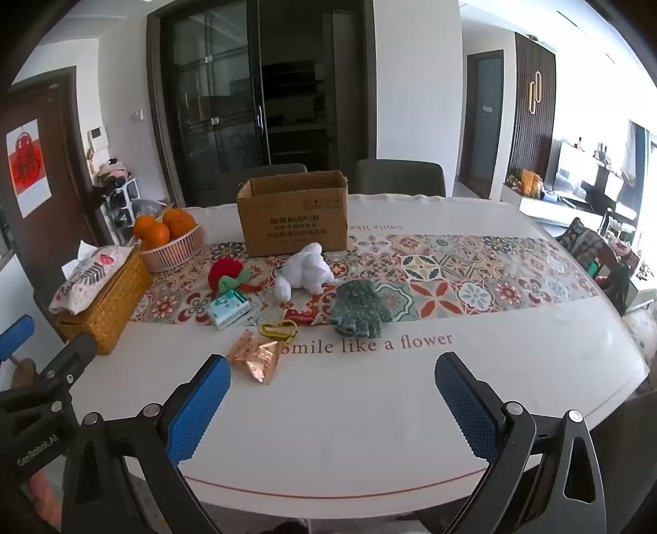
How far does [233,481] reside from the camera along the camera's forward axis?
219 millimetres

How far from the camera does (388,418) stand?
28.6 centimetres

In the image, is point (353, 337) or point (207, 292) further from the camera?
point (207, 292)

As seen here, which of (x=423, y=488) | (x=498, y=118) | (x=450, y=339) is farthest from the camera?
(x=498, y=118)

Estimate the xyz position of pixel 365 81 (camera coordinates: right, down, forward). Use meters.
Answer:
(0.215, -1.296, 1.245)

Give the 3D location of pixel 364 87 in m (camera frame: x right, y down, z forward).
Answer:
(0.212, -1.305, 1.311)

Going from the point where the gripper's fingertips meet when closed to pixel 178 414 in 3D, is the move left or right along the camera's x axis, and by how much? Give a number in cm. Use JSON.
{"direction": "left", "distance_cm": 5.1}

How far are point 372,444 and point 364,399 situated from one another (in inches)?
2.52

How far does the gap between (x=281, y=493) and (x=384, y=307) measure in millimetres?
318

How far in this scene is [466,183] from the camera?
3.34 metres

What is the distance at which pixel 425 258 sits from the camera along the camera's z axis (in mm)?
546

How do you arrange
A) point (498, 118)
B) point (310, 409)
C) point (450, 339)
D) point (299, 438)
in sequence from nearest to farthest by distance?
point (299, 438)
point (310, 409)
point (450, 339)
point (498, 118)

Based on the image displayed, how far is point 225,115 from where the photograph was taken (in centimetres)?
136.1

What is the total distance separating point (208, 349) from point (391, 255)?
0.42m

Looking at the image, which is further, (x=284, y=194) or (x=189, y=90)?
(x=189, y=90)

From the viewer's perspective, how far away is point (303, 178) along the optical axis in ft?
1.95

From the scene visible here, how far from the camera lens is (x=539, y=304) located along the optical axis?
41.0cm

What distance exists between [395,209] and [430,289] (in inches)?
14.80

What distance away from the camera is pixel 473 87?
8.539 ft

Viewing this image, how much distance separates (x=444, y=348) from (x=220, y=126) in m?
1.86

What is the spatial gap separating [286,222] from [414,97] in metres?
1.41

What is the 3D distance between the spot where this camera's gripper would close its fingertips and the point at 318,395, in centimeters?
22.2

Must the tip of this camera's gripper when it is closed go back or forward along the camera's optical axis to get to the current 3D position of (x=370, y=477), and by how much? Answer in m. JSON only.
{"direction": "forward", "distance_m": 0.099}

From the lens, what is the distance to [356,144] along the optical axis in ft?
5.40

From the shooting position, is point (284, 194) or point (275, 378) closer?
point (275, 378)

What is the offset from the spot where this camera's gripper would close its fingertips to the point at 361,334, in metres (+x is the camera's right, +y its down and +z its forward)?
(0.041, 0.038, 0.228)

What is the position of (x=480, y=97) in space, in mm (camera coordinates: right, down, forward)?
(2330, -2917, 2651)
